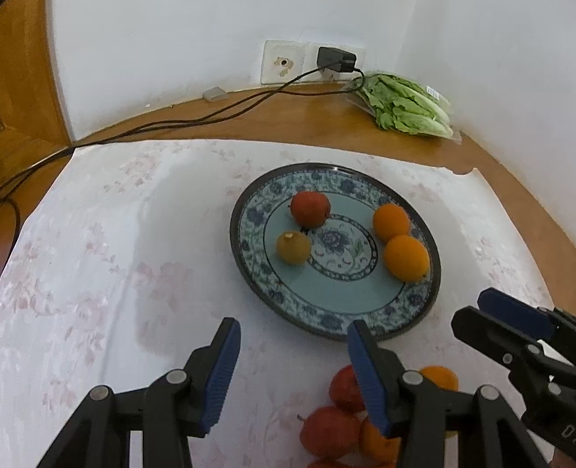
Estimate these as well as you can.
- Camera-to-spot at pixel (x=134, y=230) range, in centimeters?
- Close to 20.0cm.
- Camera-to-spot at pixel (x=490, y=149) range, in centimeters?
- Close to 49.8cm.
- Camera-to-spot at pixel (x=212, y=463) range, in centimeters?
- Close to 10.7cm.
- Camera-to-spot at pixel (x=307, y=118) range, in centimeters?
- Close to 38.4cm.
